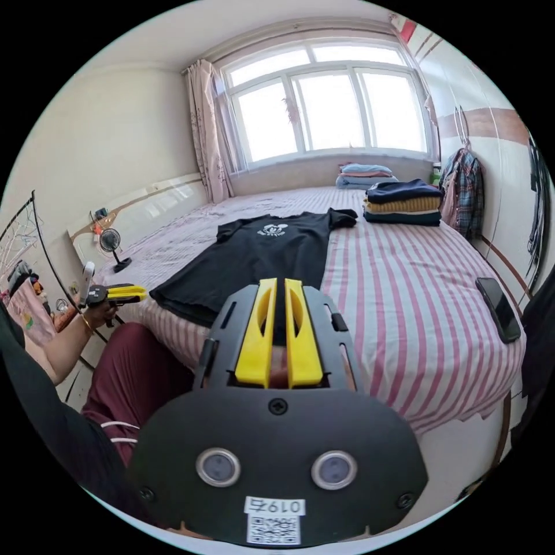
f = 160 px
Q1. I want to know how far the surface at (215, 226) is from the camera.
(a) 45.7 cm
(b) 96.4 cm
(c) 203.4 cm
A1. (b)

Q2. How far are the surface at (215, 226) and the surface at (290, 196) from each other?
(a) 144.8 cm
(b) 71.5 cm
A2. (b)

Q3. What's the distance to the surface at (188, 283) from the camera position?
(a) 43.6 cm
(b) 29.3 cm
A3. (a)

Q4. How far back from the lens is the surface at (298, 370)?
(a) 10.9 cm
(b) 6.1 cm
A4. (b)

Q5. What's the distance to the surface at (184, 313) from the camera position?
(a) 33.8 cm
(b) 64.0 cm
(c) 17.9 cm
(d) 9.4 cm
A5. (a)

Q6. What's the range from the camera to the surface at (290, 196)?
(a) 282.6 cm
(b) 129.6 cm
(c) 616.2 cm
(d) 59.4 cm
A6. (b)

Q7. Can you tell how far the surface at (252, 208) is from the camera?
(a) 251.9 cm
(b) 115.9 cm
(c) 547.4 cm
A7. (b)

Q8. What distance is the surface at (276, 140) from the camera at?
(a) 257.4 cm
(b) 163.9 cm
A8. (b)

